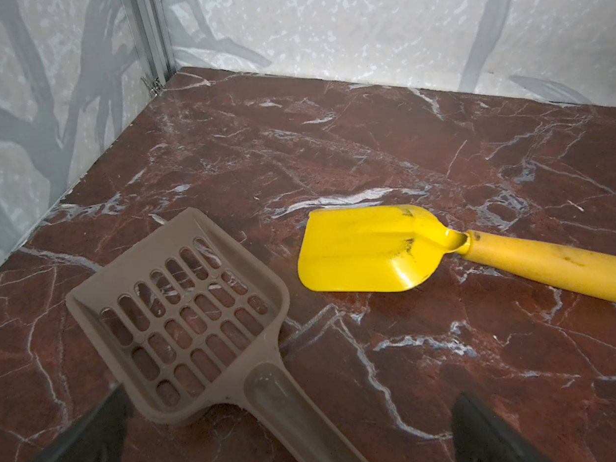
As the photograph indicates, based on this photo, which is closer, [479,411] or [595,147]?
[479,411]

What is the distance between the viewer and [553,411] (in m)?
0.17

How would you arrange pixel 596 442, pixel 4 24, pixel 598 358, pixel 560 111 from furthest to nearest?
pixel 560 111 > pixel 4 24 > pixel 598 358 > pixel 596 442

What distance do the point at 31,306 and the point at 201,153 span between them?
166 millimetres

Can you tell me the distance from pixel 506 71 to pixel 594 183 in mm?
173

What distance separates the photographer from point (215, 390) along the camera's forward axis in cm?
15.0

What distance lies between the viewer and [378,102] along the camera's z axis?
1.174ft

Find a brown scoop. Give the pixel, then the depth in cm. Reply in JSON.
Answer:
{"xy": [186, 319], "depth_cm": 19.4}

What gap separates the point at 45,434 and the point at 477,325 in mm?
234

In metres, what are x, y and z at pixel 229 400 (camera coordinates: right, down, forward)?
(-0.035, 0.070, 0.147)

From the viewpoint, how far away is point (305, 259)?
8.52 inches

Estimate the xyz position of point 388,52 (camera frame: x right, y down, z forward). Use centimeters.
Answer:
(9.4, -19.9, 39.7)

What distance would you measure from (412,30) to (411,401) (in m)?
0.36

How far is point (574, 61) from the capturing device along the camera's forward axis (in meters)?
0.38

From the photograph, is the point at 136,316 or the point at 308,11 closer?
the point at 136,316

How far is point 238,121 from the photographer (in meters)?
0.33

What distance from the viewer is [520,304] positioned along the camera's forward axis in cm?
21.2

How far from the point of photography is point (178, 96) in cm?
35.9
